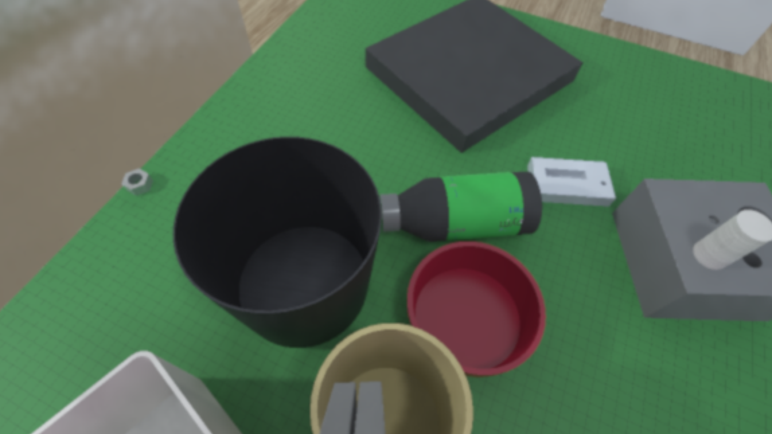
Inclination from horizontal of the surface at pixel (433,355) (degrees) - 90°
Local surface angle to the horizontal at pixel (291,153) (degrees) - 86°
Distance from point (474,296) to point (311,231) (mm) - 140 mm
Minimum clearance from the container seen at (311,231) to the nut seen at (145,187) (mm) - 115 mm
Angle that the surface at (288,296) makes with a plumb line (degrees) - 90°
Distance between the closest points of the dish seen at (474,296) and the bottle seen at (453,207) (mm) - 10 mm
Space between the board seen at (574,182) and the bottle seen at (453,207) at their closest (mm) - 17 mm
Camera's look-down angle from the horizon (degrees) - 59°
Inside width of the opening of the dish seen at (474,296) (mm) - 87 mm
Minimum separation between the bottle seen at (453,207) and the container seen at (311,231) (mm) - 18 mm
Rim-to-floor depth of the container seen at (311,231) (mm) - 101 mm
